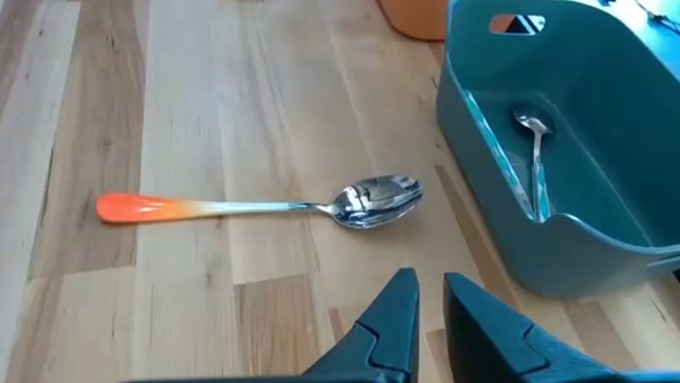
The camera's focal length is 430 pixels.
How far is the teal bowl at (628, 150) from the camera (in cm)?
27.7
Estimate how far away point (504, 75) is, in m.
0.334
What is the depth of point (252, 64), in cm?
31.0
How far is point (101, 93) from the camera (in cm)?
26.3
